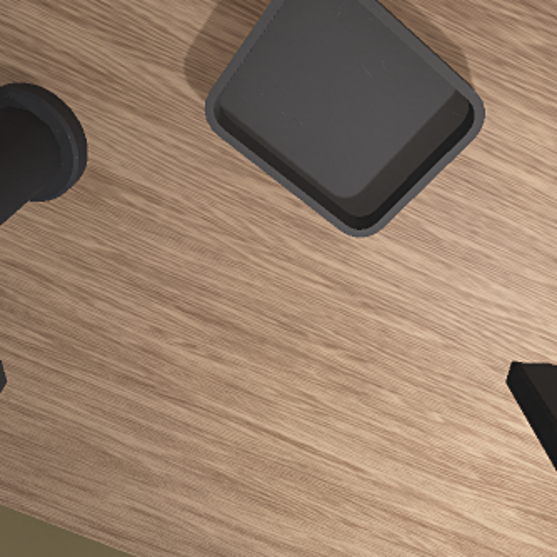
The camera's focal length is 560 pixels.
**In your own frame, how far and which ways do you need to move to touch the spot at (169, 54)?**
The spot at (169, 54) is 6.3 cm to the left, 0.4 cm up and 34.0 cm forward.

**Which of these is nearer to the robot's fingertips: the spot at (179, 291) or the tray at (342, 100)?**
It would be the tray.

